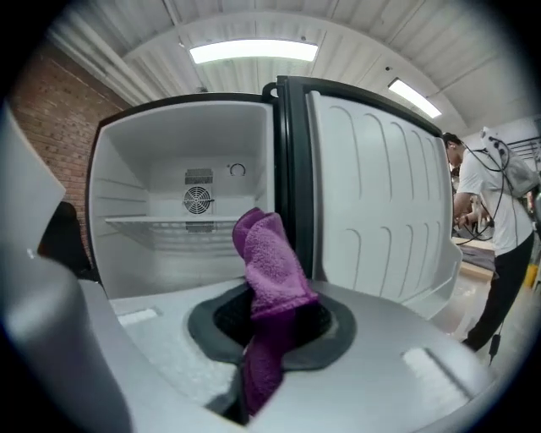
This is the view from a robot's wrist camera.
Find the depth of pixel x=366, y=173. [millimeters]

About 116 mm from the camera.

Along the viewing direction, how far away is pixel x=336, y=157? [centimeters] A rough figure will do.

Around 11 cm.

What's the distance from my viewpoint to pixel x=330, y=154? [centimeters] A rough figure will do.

About 11 cm from the camera.

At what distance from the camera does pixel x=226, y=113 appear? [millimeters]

About 180 mm.

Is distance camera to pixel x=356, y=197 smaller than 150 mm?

Yes.

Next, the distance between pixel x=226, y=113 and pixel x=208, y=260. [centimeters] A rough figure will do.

Roughly 38 cm.

